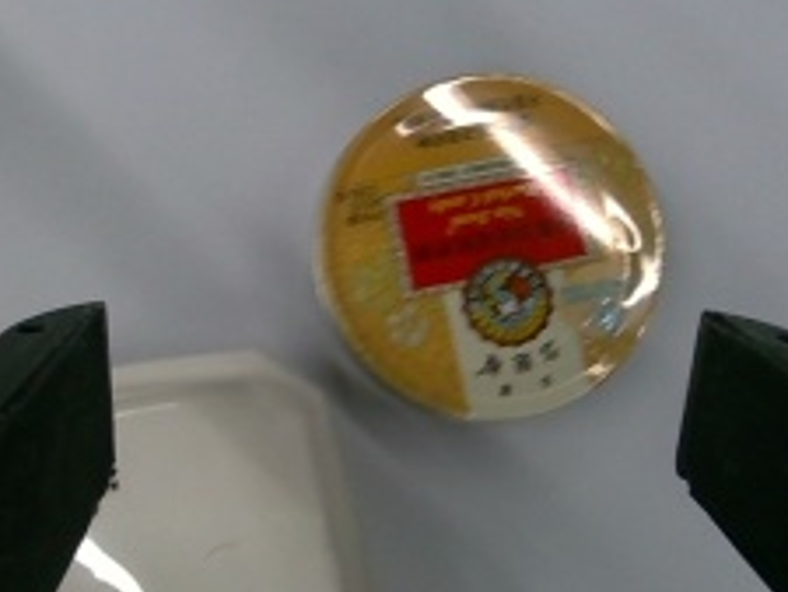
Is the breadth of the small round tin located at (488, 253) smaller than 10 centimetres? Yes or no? yes
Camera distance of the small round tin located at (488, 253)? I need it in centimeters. 15.4
